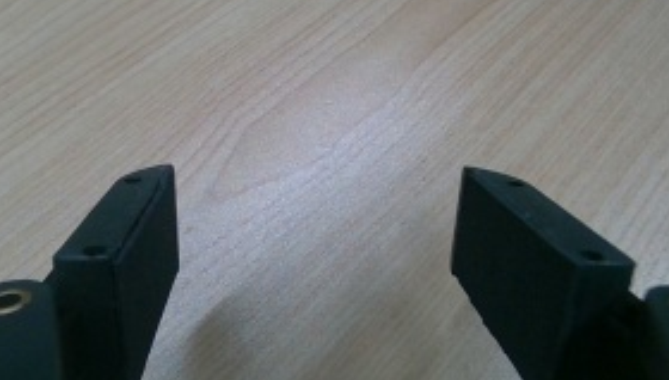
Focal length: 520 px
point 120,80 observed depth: 15 centimetres.
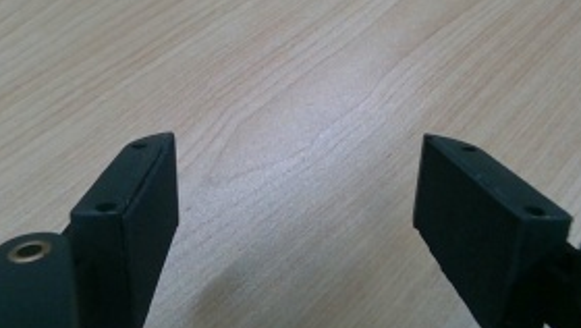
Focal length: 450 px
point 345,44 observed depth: 17 centimetres.
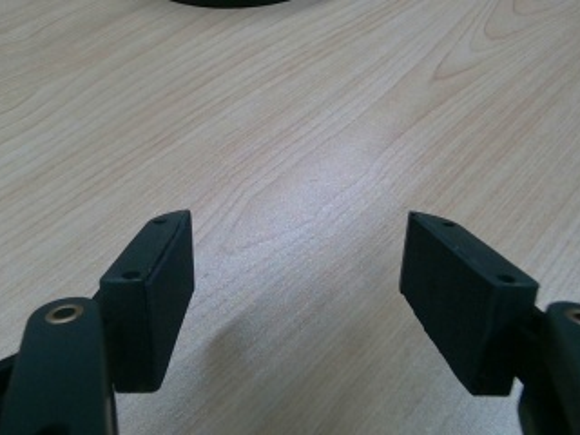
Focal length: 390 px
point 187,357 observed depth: 11 centimetres.
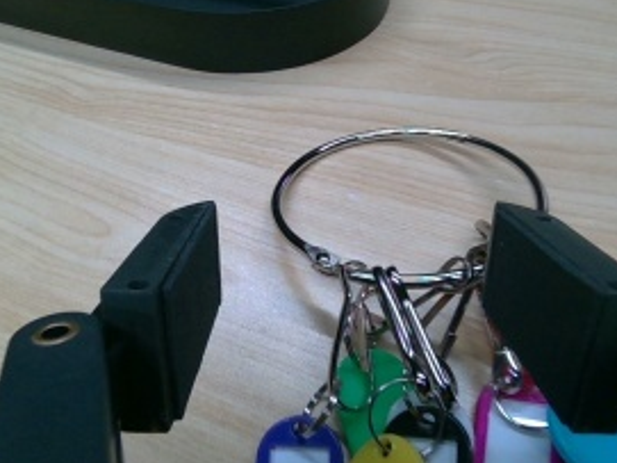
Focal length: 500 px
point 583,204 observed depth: 18 centimetres.
